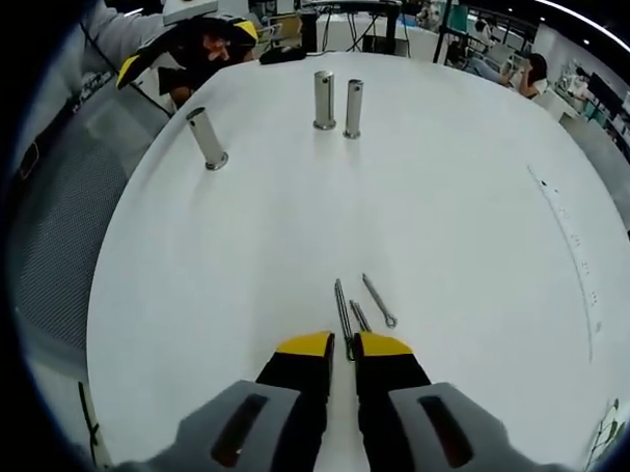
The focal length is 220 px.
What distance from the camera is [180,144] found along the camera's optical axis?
0.239 m

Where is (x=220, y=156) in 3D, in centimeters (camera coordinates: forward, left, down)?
(19.4, 9.5, -7.9)

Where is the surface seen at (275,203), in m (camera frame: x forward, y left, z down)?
(0.172, 0.032, -0.026)

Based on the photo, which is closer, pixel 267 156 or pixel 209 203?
pixel 209 203

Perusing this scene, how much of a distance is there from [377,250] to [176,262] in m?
0.156

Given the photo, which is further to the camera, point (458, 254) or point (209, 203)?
point (209, 203)

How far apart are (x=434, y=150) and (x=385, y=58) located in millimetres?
406

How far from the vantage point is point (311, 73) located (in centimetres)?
32.6

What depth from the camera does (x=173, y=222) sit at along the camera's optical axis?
17.2 cm

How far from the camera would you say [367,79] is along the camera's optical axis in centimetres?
30.2

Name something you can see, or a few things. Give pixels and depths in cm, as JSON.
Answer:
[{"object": "cotter pin", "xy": [341, 300], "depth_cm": 13.1}]

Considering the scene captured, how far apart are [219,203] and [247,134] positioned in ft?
0.337

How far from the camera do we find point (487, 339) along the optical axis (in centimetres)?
10.4

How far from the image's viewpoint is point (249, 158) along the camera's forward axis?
0.204 metres

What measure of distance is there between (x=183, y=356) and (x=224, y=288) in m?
0.061

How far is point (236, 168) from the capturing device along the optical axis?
7.78 inches

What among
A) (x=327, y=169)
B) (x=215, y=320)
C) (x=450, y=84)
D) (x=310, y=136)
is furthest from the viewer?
(x=450, y=84)

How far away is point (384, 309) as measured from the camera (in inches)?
4.91
